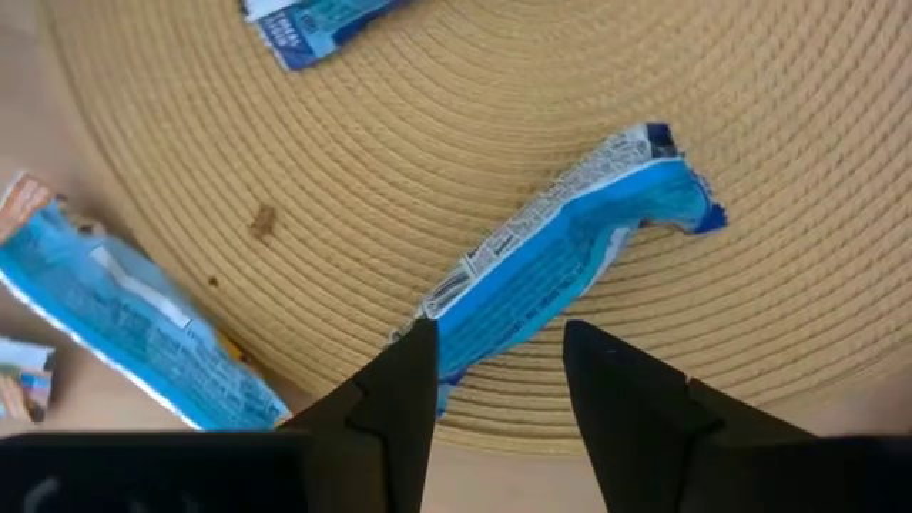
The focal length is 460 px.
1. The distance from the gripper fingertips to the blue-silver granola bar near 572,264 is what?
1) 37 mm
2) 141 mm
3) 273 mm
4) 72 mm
1
